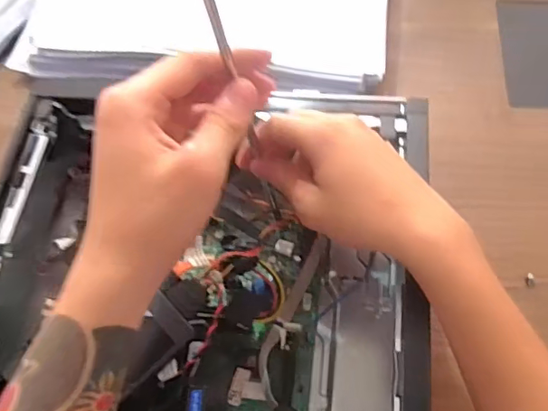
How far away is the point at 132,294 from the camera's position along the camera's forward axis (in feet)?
0.84

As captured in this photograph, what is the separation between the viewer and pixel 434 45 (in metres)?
0.52

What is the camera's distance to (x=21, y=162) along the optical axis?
39.4 centimetres

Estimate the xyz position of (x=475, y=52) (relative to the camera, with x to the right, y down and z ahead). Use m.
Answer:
(0.211, -0.157, 0.509)

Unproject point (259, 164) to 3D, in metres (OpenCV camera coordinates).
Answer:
(-0.006, -0.025, 0.341)

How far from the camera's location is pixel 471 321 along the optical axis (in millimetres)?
258

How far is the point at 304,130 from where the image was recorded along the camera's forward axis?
29.9cm

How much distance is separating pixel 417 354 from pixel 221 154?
15.7 cm

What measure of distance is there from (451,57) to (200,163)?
1.203ft

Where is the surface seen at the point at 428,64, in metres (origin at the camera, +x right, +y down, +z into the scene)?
(0.160, -0.142, 0.506)

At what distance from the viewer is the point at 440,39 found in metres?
0.52

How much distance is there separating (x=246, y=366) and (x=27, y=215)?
0.18 meters

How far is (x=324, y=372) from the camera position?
371mm

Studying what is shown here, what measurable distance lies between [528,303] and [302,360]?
0.20 m

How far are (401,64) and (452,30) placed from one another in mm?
75

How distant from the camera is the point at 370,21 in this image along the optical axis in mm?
473

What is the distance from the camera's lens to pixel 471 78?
0.49 metres

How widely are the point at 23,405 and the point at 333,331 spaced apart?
0.21 meters
